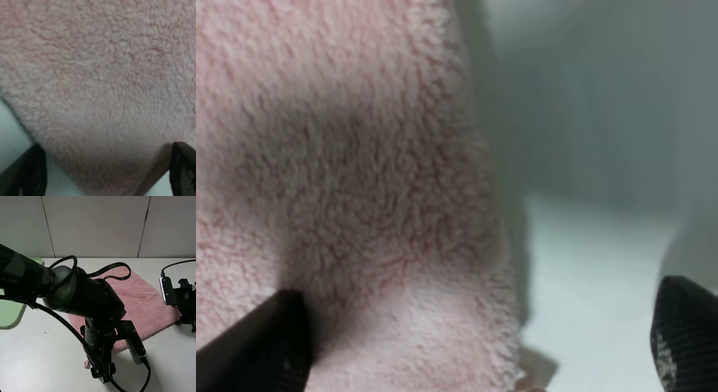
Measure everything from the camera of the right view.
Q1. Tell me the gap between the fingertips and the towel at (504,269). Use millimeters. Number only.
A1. 24

